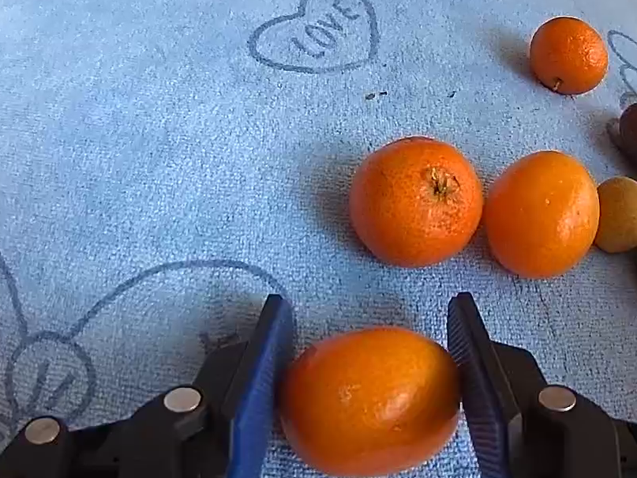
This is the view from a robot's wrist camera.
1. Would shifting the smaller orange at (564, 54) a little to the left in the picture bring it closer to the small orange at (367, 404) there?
Yes
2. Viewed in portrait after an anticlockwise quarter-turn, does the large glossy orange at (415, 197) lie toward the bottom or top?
Top
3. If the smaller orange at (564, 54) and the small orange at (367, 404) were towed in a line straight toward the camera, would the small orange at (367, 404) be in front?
Yes
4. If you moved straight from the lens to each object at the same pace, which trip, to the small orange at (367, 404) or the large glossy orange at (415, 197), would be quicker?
The small orange
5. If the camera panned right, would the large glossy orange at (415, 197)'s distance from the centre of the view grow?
No
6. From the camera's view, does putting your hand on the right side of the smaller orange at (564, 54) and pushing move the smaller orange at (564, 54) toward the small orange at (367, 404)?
Yes
